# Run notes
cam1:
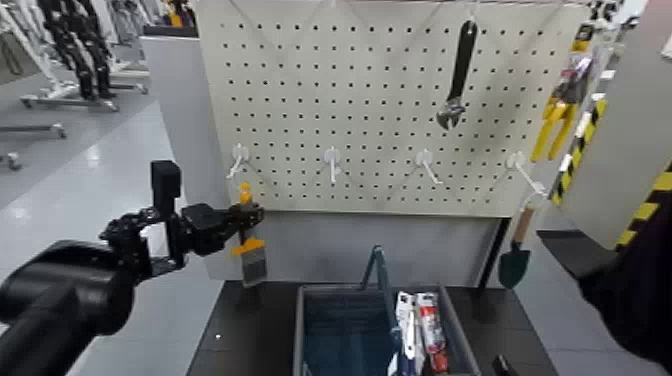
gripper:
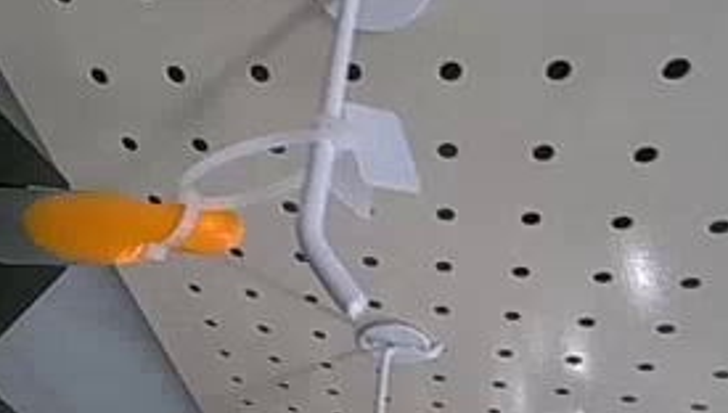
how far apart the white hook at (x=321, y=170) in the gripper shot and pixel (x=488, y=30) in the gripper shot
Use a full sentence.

The Euclidean distance from the white hook at (x=321, y=170) in the gripper shot to pixel (x=488, y=30) in the gripper shot measures 0.082 meters.

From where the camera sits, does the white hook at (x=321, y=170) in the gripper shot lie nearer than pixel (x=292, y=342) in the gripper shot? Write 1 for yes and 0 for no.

1

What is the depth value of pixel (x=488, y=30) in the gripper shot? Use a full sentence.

Pixel (x=488, y=30) in the gripper shot sits 0.159 meters from the camera.

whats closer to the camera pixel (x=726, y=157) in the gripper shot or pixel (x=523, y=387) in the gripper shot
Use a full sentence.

Between pixel (x=726, y=157) in the gripper shot and pixel (x=523, y=387) in the gripper shot, the one more in the foreground is pixel (x=726, y=157) in the gripper shot.

